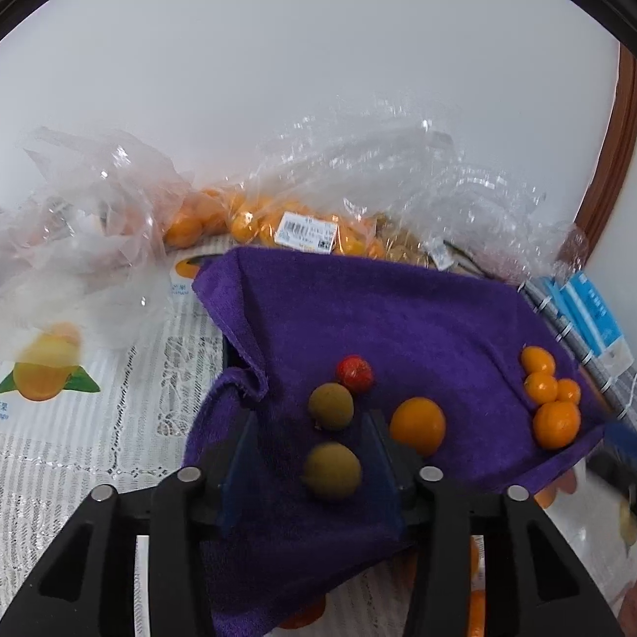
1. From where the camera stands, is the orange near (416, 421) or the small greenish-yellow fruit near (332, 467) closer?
small greenish-yellow fruit
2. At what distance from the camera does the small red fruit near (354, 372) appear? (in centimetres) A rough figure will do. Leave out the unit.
18
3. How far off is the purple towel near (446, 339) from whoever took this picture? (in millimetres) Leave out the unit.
250
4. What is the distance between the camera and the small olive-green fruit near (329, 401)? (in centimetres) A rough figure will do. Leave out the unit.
16
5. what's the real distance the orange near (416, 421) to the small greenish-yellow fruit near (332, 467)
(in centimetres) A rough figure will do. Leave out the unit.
5
